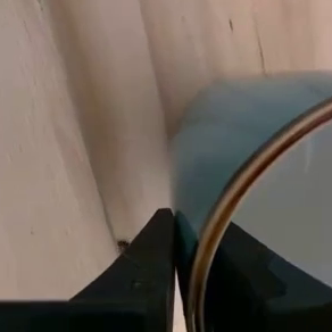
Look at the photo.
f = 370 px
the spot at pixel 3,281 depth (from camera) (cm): 16.2
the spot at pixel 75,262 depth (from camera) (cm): 16.6
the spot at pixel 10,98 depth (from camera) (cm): 14.1
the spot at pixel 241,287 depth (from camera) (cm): 7.1
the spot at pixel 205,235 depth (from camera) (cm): 8.6
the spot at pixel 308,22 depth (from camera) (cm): 17.0
